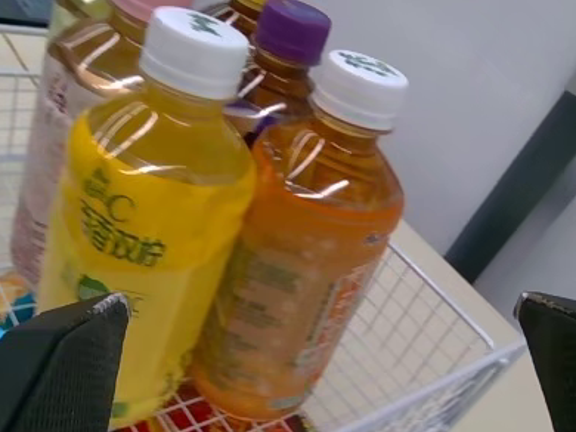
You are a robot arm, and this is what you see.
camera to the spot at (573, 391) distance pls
Roughly 3.4 in
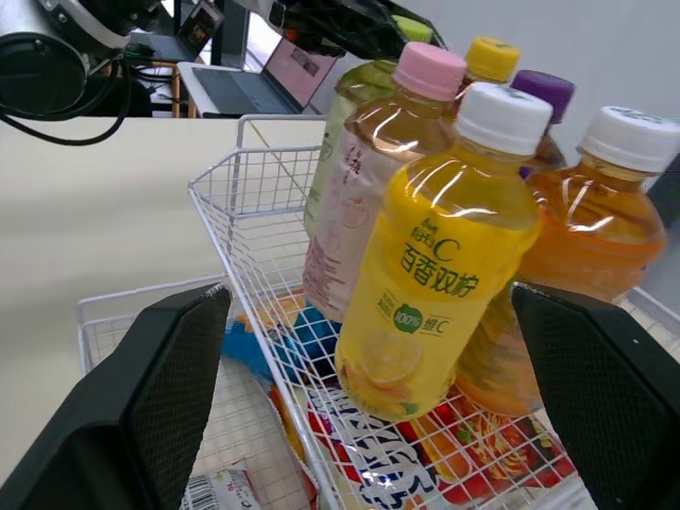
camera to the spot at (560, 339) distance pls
Roughly 3.3 in
